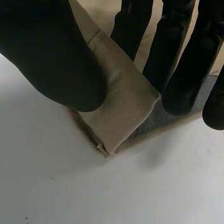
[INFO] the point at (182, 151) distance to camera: 172 millimeters
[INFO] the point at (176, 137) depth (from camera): 175 millimeters
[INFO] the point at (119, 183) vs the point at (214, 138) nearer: the point at (119, 183)
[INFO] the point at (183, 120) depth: 184 millimeters
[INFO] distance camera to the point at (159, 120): 174 millimeters
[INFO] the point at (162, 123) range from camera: 175 millimeters
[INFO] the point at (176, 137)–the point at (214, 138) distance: 39 millimeters
